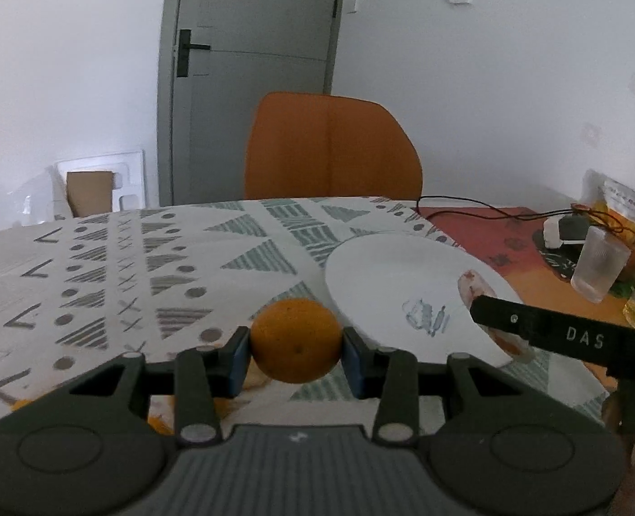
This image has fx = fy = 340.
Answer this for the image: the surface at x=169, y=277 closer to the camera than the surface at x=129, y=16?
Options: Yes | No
Yes

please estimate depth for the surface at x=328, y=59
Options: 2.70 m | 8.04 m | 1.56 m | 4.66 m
1.56 m

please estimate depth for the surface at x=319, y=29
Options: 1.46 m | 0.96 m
1.46 m

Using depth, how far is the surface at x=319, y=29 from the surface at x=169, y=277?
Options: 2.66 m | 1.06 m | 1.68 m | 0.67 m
1.68 m

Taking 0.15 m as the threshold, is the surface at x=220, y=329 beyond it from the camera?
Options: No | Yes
Yes

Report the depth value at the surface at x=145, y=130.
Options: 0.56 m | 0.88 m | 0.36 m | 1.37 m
1.37 m

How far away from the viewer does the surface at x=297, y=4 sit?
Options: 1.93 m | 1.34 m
1.34 m

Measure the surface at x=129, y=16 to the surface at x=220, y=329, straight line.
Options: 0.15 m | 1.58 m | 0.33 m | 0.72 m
1.58 m

